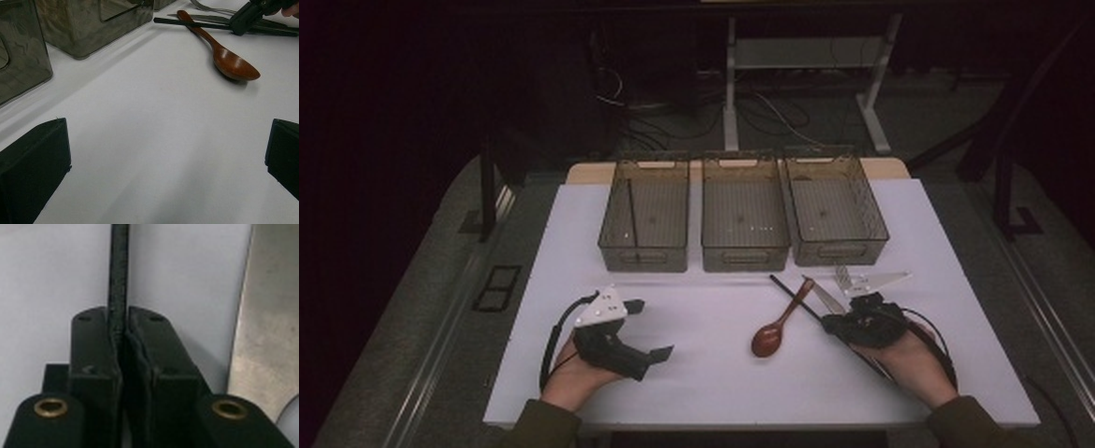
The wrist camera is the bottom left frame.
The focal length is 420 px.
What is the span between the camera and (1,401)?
0.108 m

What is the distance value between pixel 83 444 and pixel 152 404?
0.017 m

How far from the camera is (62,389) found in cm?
8.2

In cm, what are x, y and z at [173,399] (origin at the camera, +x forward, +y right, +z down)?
(7.4, 0.4, 1.1)

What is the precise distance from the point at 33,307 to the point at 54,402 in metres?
0.054

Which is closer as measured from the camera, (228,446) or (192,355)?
(228,446)

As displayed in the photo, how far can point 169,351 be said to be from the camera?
81mm

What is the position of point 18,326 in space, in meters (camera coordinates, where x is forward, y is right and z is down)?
(0.115, -0.038, -0.003)

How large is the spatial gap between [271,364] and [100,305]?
0.047 m

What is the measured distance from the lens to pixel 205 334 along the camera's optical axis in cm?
11.8

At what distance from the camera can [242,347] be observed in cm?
11.6

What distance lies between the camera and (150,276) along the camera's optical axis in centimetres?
12.2

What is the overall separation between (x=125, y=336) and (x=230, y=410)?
3.1cm

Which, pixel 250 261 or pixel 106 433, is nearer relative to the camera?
pixel 106 433

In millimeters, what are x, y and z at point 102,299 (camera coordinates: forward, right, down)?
(118, -14, -10)

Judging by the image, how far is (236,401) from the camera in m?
0.075

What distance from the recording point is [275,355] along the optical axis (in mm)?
116

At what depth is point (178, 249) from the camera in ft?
0.411

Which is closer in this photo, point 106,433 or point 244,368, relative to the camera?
point 106,433

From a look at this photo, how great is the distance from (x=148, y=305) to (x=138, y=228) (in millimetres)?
27

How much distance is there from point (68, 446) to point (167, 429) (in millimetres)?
22
